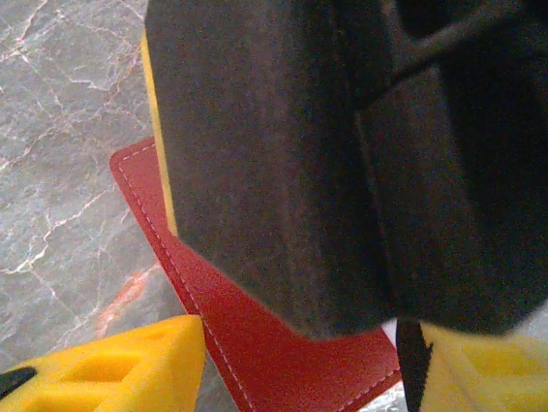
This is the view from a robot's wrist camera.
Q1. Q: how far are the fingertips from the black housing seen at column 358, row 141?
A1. 7.1 centimetres.

